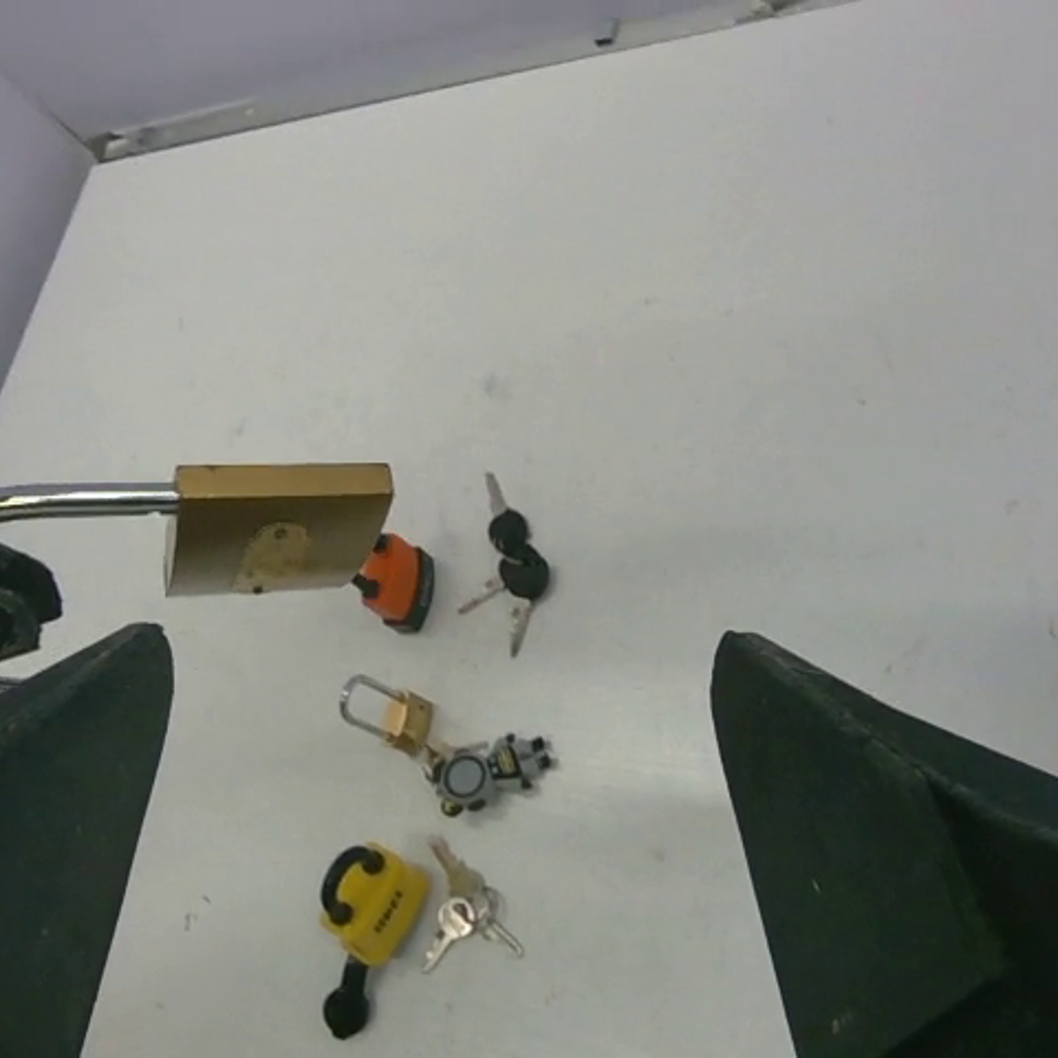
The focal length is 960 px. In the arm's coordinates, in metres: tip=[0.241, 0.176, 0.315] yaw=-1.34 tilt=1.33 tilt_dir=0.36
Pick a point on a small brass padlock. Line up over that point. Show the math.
Small brass padlock: at (393, 717)
Spot straight below the gripper: (776, 847)
Gap right in the picture ≈ -0.178 m
Gap up in the picture ≈ 0.070 m
Picture right, in the arm's axes = (cos(yaw), sin(yaw)) = (cos(-1.34), sin(-1.34)) = (0.229, -0.973)
Picture up, in the arm's axes = (-sin(yaw), cos(yaw)) = (0.973, 0.229)
Move = gap right × picture right + gap up × picture up = -0.178 × (0.229, -0.973) + 0.070 × (0.973, 0.229) = (0.027, 0.189) m
New position = tip + move = (0.241, 0.176) + (0.027, 0.189) = (0.268, 0.365) m
Distance to move = √(0.027² + 0.189²) = 0.191 m
Lined up before the move (within 0.02 m)? 0.191 ≥ 0.02, so no
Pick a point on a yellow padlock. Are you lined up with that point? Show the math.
Yellow padlock: at (371, 907)
Spot straight below the gripper: (776, 847)
Gap right in the picture ≈ -0.177 m
Gap up in the picture ≈ -0.022 m
Picture right, in the arm's axes = (cos(yaw), sin(yaw)) = (cos(-1.34), sin(-1.34)) = (0.229, -0.973)
Picture up, in the arm's axes = (-sin(yaw), cos(yaw)) = (0.973, 0.229)
Move = gap right × picture right + gap up × picture up = -0.177 × (0.229, -0.973) + (-0.022) × (0.973, 0.229) = (-0.062, 0.167) m
New position = tip + move = (0.241, 0.176) + (-0.062, 0.167) = (0.179, 0.343) m
Distance to move = √((-0.062)² + 0.167²) = 0.178 m
Lined up (within 0.02 m)? 0.178 ≥ 0.02, so no
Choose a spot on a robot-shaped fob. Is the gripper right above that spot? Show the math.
Robot-shaped fob: at (492, 772)
Spot straight below the gripper: (776, 847)
Gap right in the picture ≈ -0.126 m
Gap up in the picture ≈ 0.039 m
Picture right, in the arm's axes = (cos(yaw), sin(yaw)) = (cos(-1.34), sin(-1.34)) = (0.229, -0.973)
Picture up, in the arm's axes = (-sin(yaw), cos(yaw)) = (0.973, 0.229)
Move = gap right × picture right + gap up × picture up = -0.126 × (0.229, -0.973) + 0.039 × (0.973, 0.229) = (0.009, 0.132) m
New position = tip + move = (0.241, 0.176) + (0.009, 0.132) = (0.250, 0.308) m
Distance to move = √(0.009² + 0.132²) = 0.132 m
Lined up (within 0.02 m)? 0.132 ≥ 0.02, so no
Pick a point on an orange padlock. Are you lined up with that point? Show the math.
Orange padlock: at (395, 583)
Spot straight below the gripper: (776, 847)
Gap right in the picture ≈ -0.174 m
Gap up in the picture ≈ 0.141 m
Picture right, in the arm's axes = (cos(yaw), sin(yaw)) = (cos(-1.34), sin(-1.34)) = (0.229, -0.973)
Picture up, in the arm's axes = (-sin(yaw), cos(yaw)) = (0.973, 0.229)
Move = gap right × picture right + gap up × picture up = -0.174 × (0.229, -0.973) + 0.141 × (0.973, 0.229) = (0.097, 0.202) m
New position = tip + move = (0.241, 0.176) + (0.097, 0.202) = (0.338, 0.378) m
Distance to move = √(0.097² + 0.202²) = 0.224 m
Lined up (within 0.02 m)? 0.224 ≥ 0.02, so no
